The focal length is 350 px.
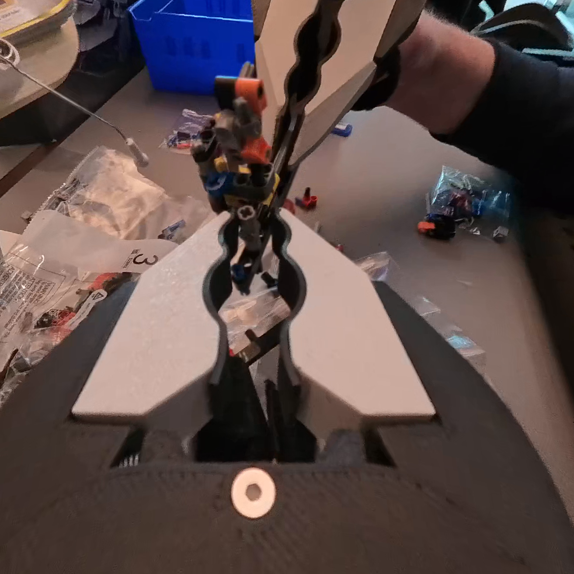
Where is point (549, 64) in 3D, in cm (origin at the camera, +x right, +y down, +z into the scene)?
(20.9, -18.1, 28.4)

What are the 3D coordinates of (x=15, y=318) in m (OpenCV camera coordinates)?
(-0.192, 0.021, 0.235)

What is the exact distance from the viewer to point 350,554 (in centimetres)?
4.8

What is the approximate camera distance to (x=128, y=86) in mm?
471

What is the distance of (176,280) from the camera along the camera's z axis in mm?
92

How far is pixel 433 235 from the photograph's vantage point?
0.345 metres

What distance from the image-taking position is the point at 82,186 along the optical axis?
309 millimetres

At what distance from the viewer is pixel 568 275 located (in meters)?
0.304

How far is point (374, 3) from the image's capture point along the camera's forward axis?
0.164 m

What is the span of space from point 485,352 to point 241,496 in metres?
0.273

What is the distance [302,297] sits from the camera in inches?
3.59

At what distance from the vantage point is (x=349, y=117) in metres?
0.468

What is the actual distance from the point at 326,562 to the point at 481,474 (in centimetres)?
2.9

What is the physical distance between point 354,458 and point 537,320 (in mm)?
306

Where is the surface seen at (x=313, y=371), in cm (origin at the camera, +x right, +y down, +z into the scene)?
(0.5, 1.6, 7.3)
